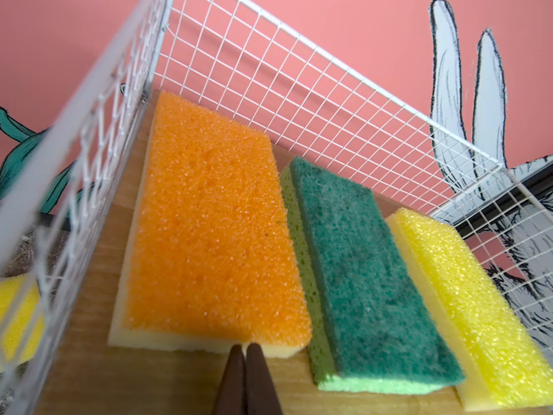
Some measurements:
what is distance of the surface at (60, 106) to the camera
36 centimetres.

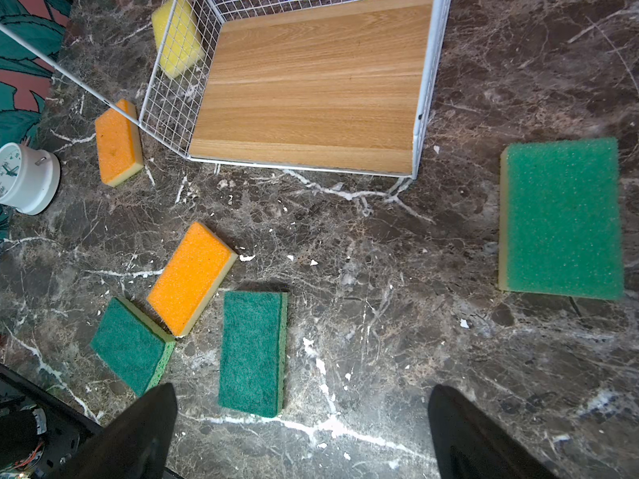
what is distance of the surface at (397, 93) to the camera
29 centimetres.

